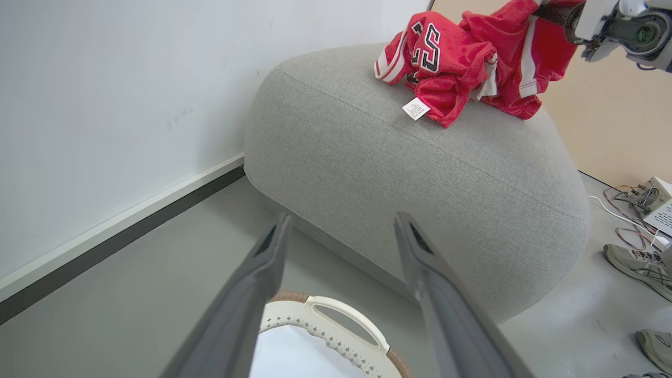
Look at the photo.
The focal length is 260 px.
estimated depth of the spot at x=497, y=308 (centimetres): 37.6
Euclidean the spot at x=199, y=216–the spot at x=497, y=308 (centimetres): 58.4
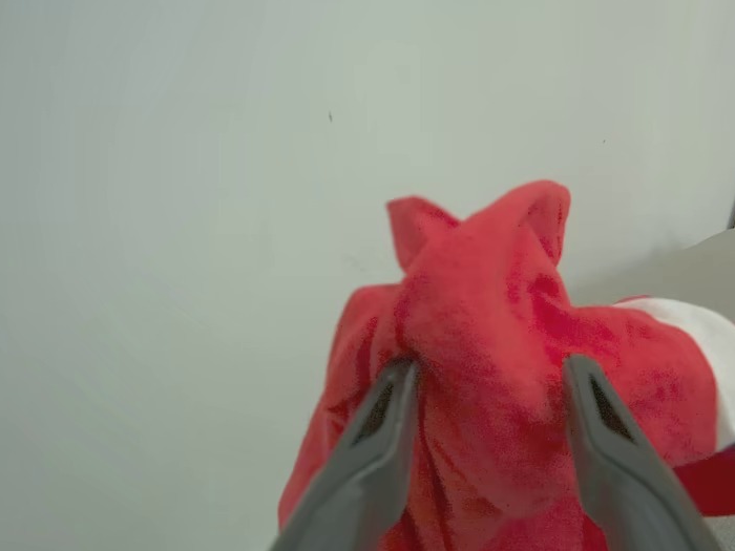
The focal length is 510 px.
estimated depth of the spot at x=529, y=127 (centimetres): 76.0
Euclidean the spot at x=529, y=127–the spot at x=278, y=380 (centimetres): 50.7
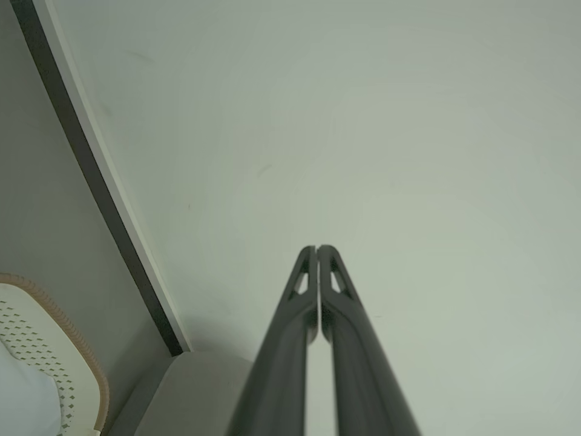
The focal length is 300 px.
estimated depth of the spot at x=166, y=145 (centimetres): 58.4
Euclidean the spot at x=557, y=415–the spot at x=482, y=279 (centimetres): 68.5
